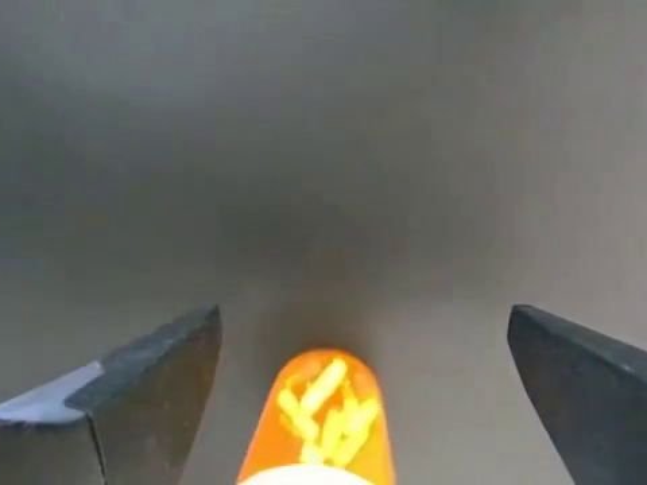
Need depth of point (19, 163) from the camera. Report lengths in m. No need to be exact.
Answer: Approximately 0.15 m.
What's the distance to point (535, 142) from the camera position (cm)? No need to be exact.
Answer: I'd say 14 cm.
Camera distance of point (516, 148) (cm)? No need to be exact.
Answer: Somewhere near 14 cm.
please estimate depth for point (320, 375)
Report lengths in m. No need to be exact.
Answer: Around 0.14 m.
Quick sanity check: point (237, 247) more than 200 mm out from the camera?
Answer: No
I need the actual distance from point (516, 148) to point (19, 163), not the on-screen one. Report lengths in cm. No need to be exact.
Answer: My estimate is 16 cm.
